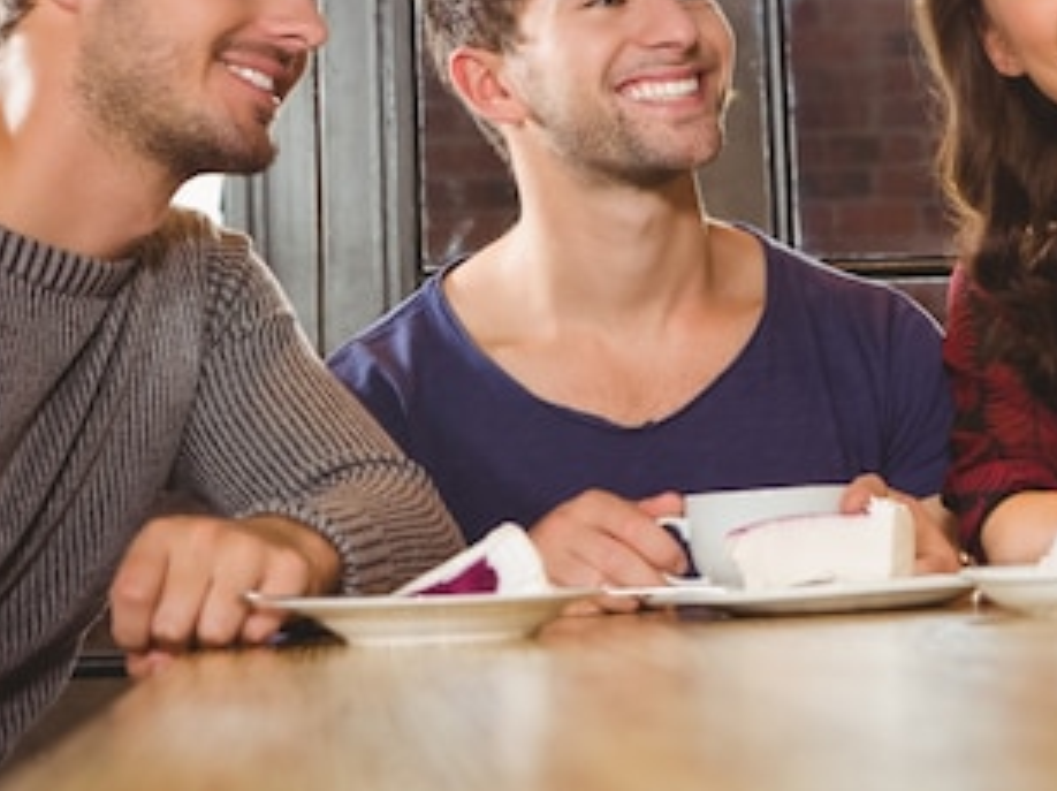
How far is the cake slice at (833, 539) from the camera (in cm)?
170.5
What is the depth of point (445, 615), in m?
1.642
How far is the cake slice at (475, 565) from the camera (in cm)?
171.5
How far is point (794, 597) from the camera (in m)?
1.658
